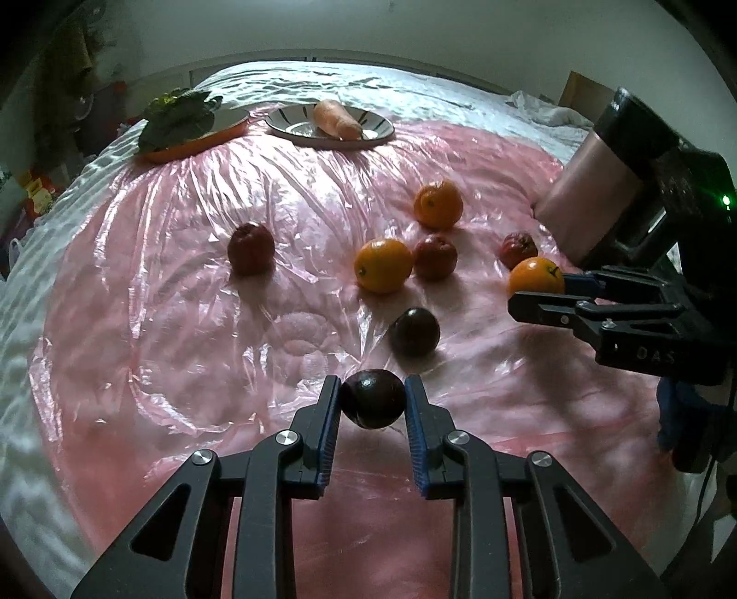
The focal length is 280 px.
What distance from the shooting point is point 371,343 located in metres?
0.158

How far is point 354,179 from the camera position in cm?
25.1

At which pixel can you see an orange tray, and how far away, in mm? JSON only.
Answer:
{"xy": [193, 143], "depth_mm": 252}

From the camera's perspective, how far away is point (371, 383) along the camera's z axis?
0.356ft

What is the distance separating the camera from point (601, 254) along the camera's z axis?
243 mm

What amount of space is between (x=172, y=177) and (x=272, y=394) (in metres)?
0.244

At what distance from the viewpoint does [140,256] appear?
151 mm

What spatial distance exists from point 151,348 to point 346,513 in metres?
0.129

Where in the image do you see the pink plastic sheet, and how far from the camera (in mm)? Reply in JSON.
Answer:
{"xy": [184, 286], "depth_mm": 149}

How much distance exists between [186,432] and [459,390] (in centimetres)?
13.6

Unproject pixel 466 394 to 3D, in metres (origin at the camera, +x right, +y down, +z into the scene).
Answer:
(0.051, 0.044, 0.138)

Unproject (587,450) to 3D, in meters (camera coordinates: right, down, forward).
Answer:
(0.129, 0.083, 0.115)

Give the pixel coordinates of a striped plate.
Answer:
(295, 126)

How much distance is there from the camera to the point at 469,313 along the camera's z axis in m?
0.176

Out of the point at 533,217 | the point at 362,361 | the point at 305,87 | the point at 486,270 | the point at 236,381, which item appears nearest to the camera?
the point at 236,381

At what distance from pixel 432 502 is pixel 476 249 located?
192 mm

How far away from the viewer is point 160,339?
12.5cm

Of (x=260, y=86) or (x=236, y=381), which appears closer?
(x=236, y=381)

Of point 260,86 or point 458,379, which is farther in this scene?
point 260,86

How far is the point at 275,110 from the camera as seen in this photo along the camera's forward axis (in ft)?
1.134
